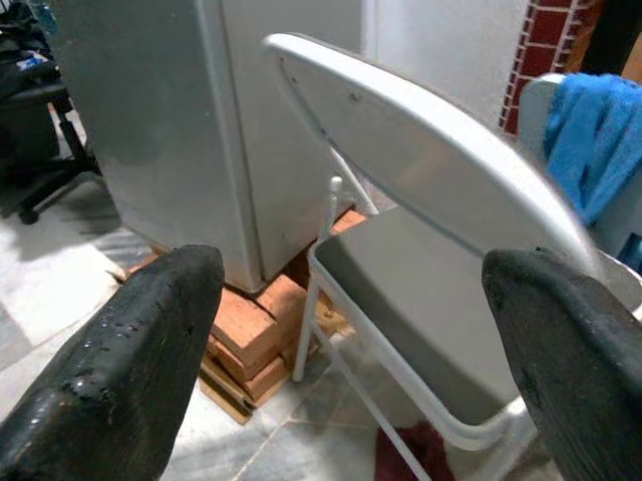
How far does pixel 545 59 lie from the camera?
0.605 m

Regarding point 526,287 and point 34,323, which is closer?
point 526,287

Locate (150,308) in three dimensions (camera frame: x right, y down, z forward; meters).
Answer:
(-0.028, 0.012, 0.067)

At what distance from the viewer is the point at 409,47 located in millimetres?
775

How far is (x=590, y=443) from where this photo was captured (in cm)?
6.5

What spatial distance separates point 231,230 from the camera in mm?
728

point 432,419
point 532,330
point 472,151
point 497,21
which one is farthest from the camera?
point 497,21

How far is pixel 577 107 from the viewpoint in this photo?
51.7cm

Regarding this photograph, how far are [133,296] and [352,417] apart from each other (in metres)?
0.850

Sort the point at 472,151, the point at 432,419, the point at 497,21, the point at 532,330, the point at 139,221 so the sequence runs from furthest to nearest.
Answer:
the point at 139,221, the point at 497,21, the point at 432,419, the point at 472,151, the point at 532,330

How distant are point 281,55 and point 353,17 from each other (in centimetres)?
47.3

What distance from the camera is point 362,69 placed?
281mm

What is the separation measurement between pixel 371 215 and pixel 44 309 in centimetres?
96.0

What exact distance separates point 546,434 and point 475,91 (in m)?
0.750

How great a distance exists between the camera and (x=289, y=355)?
89.1cm

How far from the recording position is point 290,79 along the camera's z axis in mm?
434

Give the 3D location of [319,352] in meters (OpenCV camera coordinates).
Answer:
(0.001, 0.271, 0.943)

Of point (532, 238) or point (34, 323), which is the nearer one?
point (532, 238)

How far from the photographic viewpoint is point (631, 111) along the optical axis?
475 mm

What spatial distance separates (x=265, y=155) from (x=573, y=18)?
1.615ft

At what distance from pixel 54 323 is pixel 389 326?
955 millimetres

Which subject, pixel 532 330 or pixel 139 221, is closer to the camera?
pixel 532 330

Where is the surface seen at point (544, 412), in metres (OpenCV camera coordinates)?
(0.044, 0.034, 0.078)
